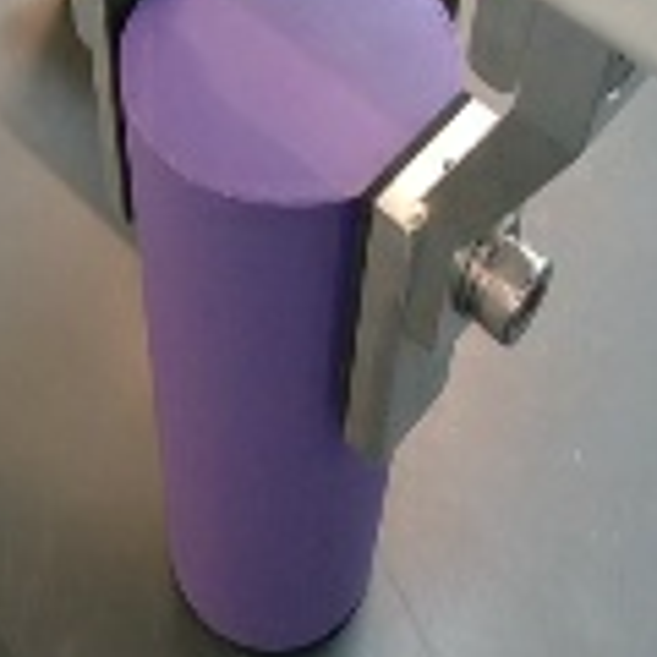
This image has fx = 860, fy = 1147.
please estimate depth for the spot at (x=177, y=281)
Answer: It's 131 mm away.
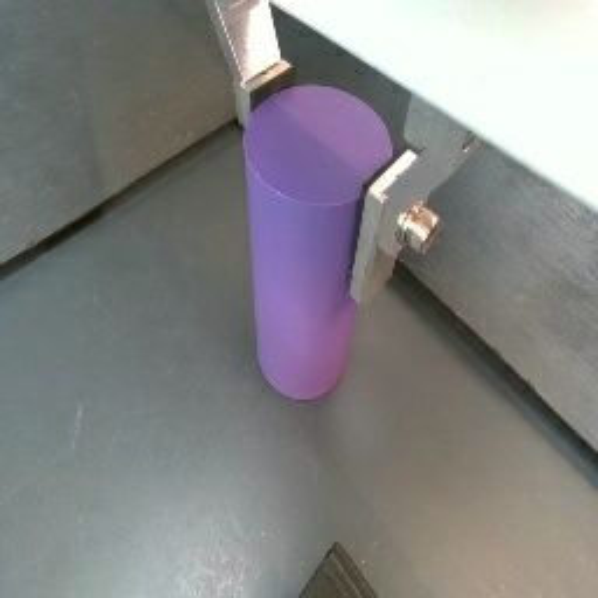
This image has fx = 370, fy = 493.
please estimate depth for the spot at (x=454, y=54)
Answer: It's 66 mm away.
